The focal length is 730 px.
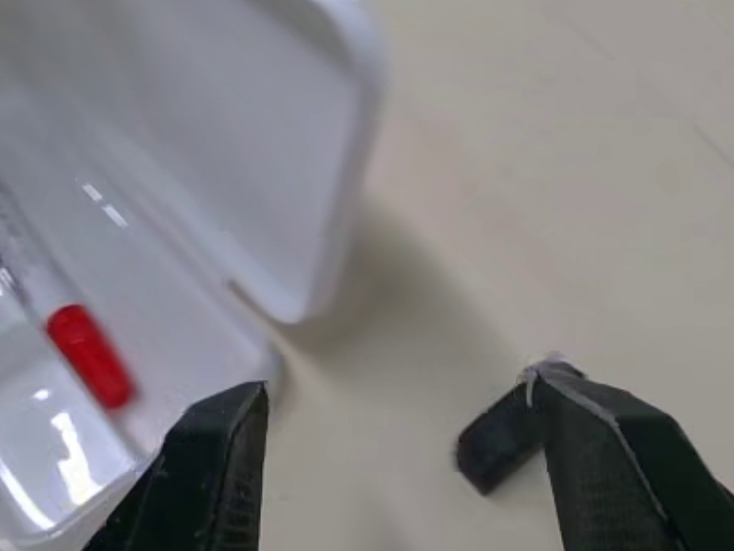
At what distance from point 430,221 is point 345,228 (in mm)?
76

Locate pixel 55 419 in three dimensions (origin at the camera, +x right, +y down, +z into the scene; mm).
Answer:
(-87, 40, 195)

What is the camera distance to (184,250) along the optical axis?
0.223 metres

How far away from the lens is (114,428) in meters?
0.194

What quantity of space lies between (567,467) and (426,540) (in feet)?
0.317

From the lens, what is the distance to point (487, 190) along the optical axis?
250mm

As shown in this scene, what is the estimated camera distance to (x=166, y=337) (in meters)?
0.210

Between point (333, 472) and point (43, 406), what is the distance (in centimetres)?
8.4

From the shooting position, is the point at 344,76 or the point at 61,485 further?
the point at 61,485

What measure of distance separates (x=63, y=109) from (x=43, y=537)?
154mm

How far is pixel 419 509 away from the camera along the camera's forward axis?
0.597 feet

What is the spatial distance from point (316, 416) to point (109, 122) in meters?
0.123

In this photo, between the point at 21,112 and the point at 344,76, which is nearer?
the point at 344,76

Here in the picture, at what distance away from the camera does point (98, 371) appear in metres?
0.196

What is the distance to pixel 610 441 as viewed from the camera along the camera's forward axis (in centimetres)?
7.7

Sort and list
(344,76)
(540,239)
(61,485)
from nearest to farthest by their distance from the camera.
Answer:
(344,76)
(61,485)
(540,239)

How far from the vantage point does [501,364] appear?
20.9 centimetres

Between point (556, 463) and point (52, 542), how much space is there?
0.136m

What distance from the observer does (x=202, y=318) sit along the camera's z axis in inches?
8.41

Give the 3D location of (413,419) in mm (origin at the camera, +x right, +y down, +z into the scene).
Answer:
(13, 40, 198)

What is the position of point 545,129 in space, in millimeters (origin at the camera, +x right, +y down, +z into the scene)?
(64, -52, 268)

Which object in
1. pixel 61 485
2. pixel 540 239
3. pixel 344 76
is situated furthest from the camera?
pixel 540 239
